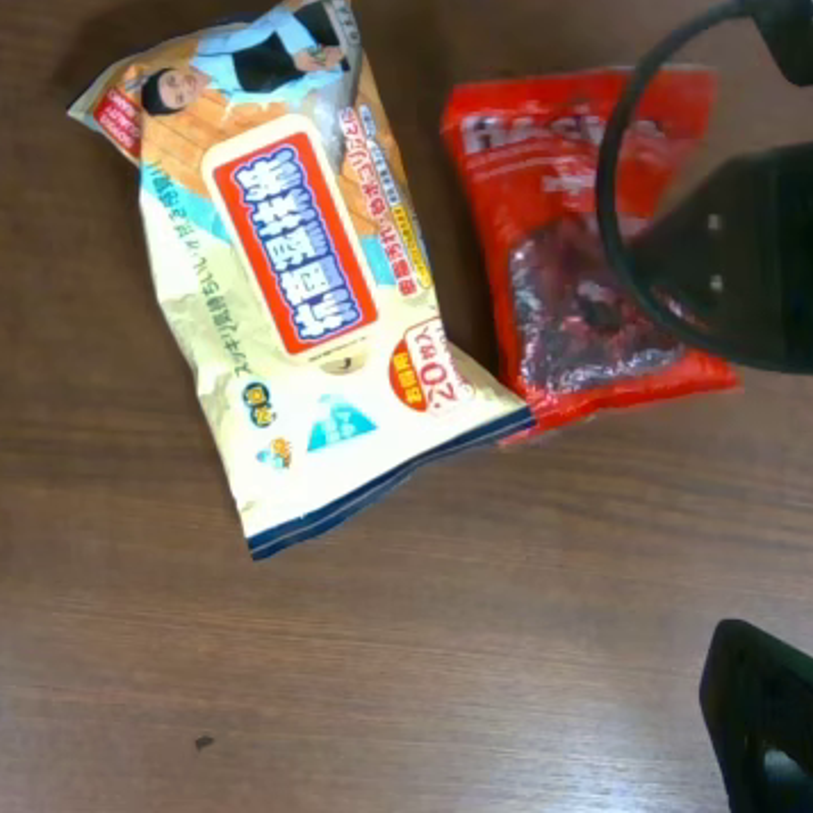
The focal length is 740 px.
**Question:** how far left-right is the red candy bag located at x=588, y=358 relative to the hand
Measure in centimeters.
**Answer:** right by 10.5 centimeters

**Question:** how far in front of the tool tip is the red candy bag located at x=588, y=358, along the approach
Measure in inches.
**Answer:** 8.9 inches

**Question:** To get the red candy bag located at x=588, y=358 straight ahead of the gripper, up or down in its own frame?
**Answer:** down

